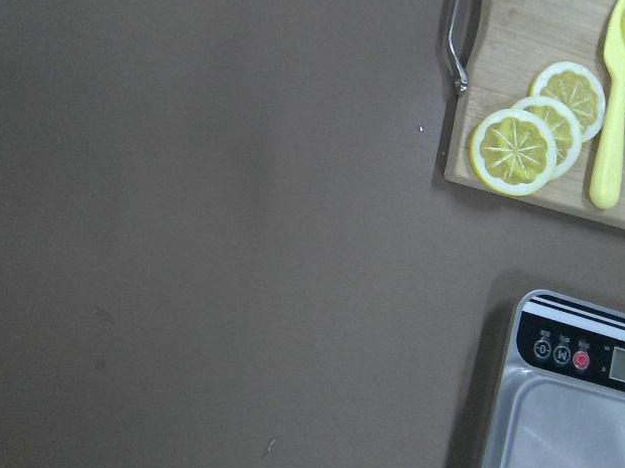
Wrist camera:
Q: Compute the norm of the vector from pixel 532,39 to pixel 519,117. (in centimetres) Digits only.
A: 6.5
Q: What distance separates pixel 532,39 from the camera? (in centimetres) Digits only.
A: 32.7
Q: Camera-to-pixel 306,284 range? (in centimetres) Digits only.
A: 30.4
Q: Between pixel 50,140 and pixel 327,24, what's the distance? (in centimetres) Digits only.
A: 19.2
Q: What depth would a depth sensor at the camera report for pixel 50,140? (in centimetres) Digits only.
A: 28.6
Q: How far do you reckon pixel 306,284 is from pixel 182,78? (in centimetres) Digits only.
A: 15.5
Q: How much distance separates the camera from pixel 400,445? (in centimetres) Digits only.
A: 30.6
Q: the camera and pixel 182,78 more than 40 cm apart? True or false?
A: False.
